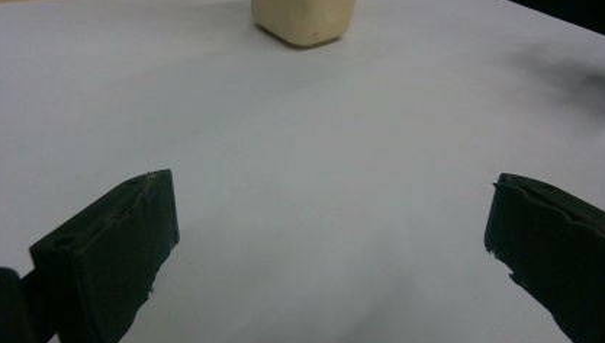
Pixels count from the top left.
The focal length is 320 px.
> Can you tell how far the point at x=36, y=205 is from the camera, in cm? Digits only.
14.7
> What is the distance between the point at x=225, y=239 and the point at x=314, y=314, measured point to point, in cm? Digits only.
5.3
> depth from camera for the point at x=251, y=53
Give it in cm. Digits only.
28.1
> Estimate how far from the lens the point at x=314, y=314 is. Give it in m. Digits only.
0.133
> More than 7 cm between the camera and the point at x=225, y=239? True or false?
True.
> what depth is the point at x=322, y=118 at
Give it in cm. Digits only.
23.0
